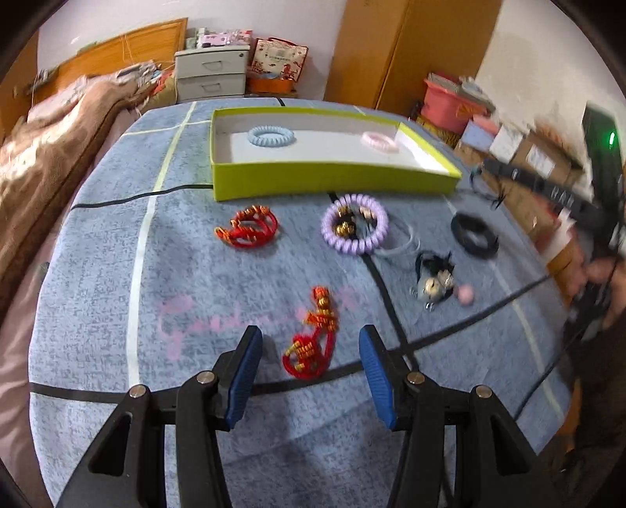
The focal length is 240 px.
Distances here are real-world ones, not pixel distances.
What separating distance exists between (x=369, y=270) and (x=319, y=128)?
0.754ft

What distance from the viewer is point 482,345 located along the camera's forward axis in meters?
0.141

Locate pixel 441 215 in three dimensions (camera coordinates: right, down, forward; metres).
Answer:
(0.143, -0.059, 0.228)

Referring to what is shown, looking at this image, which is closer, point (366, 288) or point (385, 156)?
point (366, 288)

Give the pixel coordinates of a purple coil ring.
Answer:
(354,230)

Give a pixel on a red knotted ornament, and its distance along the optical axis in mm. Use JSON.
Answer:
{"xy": [313, 347], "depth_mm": 117}

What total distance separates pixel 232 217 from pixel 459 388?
7.82 inches

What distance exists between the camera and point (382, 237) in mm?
163

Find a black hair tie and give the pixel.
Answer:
(473, 234)

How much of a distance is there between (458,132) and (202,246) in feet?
4.141

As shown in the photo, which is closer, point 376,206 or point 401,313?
point 401,313

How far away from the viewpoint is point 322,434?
0.313ft

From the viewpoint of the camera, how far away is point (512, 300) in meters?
0.176

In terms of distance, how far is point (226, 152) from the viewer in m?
0.220

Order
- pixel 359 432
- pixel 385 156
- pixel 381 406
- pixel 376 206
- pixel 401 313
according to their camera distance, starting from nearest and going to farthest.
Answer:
pixel 381 406 → pixel 359 432 → pixel 401 313 → pixel 376 206 → pixel 385 156

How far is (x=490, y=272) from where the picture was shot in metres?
0.192

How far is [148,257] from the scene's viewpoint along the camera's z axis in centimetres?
13.4

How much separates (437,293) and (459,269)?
0.060 metres

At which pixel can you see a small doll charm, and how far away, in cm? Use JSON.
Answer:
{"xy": [434, 285], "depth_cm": 15.1}

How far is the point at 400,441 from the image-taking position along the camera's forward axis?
3.79 inches

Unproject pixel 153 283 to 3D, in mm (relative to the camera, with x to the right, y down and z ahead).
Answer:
(-95, 9, 125)
